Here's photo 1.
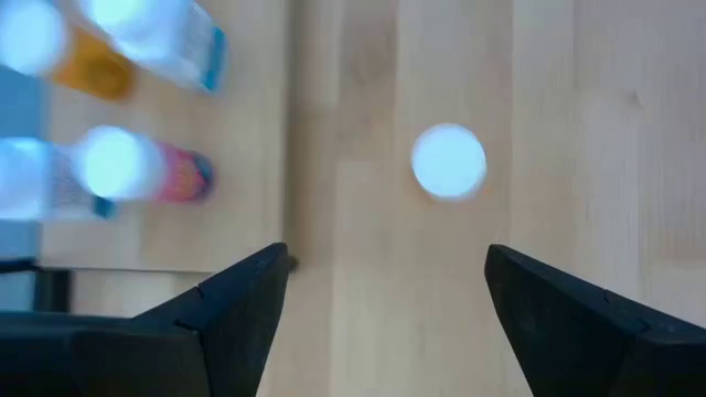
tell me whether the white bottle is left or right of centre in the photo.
left
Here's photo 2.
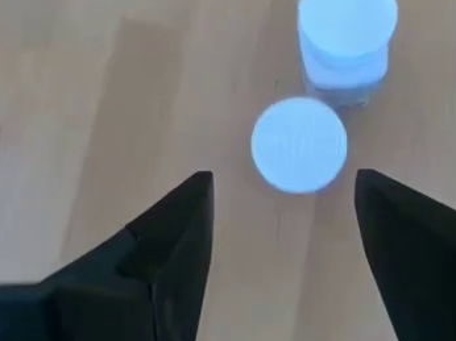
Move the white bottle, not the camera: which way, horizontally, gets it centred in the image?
left
